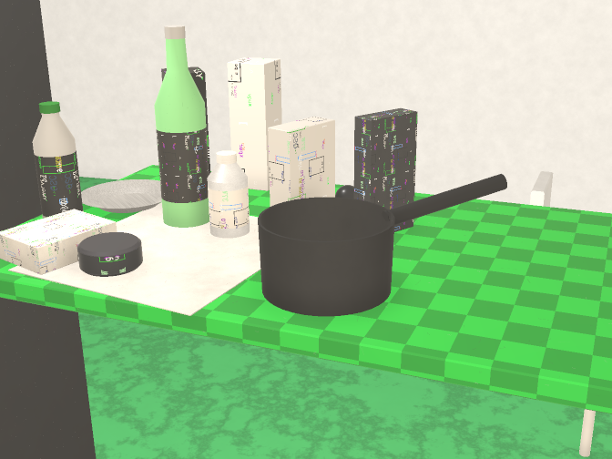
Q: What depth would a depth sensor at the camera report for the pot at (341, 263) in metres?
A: approximately 0.908 metres
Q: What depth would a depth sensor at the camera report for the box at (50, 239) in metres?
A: approximately 1.069 metres
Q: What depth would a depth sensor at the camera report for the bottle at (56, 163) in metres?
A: approximately 1.206 metres
